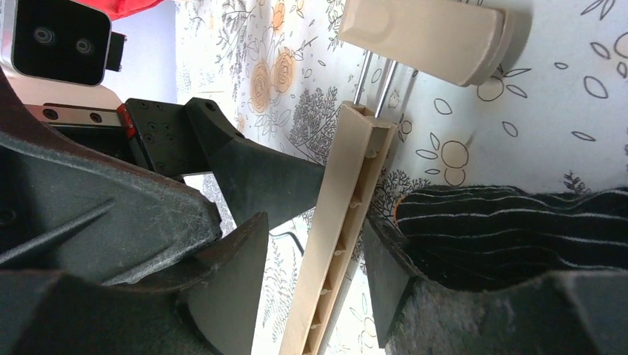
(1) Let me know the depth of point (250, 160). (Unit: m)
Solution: 0.189
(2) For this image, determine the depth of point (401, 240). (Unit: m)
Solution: 0.104
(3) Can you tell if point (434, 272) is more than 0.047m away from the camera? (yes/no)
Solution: yes
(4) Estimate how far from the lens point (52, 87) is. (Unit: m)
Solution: 0.166
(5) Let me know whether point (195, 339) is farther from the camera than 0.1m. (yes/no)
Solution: no
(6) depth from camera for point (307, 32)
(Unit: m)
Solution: 0.190
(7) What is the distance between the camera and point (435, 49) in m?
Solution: 0.097
